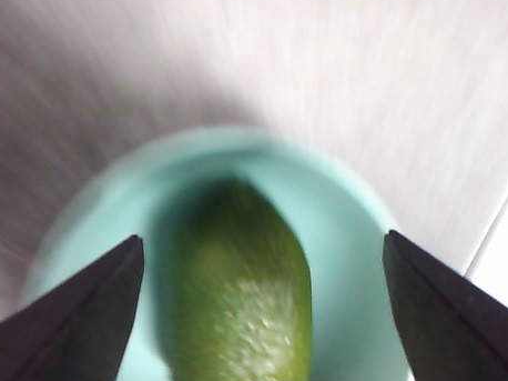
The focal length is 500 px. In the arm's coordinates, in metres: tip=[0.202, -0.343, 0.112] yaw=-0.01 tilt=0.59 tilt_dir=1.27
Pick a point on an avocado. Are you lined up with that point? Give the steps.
Avocado: at (241, 304)
Where the gripper would land: (245, 243)
Offset right in the picture ≈ -0.001 m
Offset up in the picture ≈ -0.019 m
Picture right, in the arm's axes = (cos(yaw), sin(yaw)) = (cos(-0.01), sin(-0.01)) = (1.000, -0.010)
Picture up, in the arm's axes = (-sin(yaw), cos(yaw)) = (0.010, 1.000)
Move = offset right × picture right + offset up × picture up = -0.001 × (1.000, -0.010) + (-0.019) × (0.010, 1.000) = (-0.001, -0.019) m
Target = tip + move = (0.202, -0.343) + (-0.001, -0.019) = (0.201, -0.362) m
Length of the move = √((-0.001)² + (-0.019)²) = 0.019 m
Lined up (within 0.02 m)? 0.019 < 0.02, so yes
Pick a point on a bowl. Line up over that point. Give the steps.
Bowl: at (346, 227)
Where the gripper would land: (245, 243)
Offset right in the picture ≈ 0.038 m
Offset up in the picture ≈ 0.005 m
Picture right, in the arm's axes = (cos(yaw), sin(yaw)) = (cos(-0.01), sin(-0.01)) = (1.000, -0.010)
Picture up, in the arm's axes = (-sin(yaw), cos(yaw)) = (0.010, 1.000)
Move = offset right × picture right + offset up × picture up = 0.038 × (1.000, -0.010) + 0.005 × (0.010, 1.000) = (0.038, 0.005) m
Target = tip + move = (0.202, -0.343) + (0.038, 0.005) = (0.240, -0.338) m
Length of the move = √(0.038² + 0.005²) = 0.038 m
Lined up already (within 0.02 m)? 0.038 ≥ 0.02, so no
